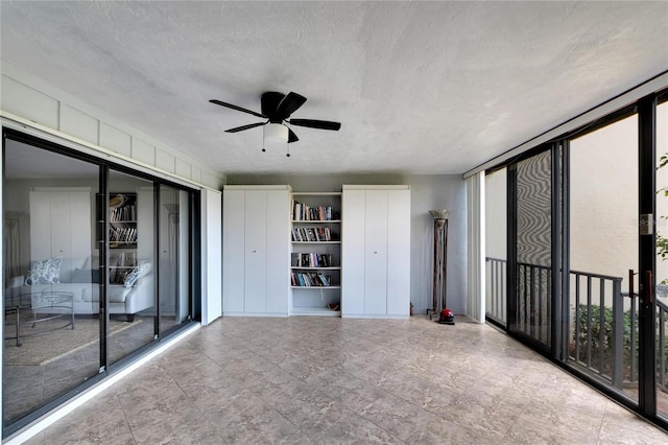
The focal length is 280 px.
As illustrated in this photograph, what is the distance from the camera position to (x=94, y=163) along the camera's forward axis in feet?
8.06

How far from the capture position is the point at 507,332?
3.81 metres

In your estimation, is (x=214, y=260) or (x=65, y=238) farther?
(x=214, y=260)

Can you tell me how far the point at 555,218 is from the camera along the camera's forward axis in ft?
9.55

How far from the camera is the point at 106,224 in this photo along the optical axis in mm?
2598

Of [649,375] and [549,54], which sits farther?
[649,375]

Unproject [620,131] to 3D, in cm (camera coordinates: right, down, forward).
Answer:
(255, -81, 249)

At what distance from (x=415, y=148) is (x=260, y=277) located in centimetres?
313

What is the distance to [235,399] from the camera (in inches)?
91.6

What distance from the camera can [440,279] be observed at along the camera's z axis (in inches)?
190

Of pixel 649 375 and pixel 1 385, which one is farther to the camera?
pixel 649 375

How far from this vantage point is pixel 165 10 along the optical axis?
1.31 meters

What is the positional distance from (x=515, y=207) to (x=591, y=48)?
7.73 ft

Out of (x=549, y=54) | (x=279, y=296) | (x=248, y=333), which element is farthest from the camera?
(x=279, y=296)

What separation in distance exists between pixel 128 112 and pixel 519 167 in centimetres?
430

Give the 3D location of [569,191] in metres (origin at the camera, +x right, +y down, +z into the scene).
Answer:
(2.41, -0.32, 2.86)

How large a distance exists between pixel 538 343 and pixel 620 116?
8.10 ft

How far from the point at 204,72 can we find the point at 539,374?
3889 millimetres

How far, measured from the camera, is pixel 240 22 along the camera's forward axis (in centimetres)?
138

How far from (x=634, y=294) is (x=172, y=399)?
12.6 feet

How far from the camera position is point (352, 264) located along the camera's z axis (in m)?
4.62

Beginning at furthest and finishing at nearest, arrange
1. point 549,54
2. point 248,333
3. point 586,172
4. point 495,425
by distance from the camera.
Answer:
point 248,333
point 586,172
point 495,425
point 549,54

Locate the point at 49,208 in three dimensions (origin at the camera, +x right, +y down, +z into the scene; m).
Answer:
(-2.19, -0.11, 2.14)
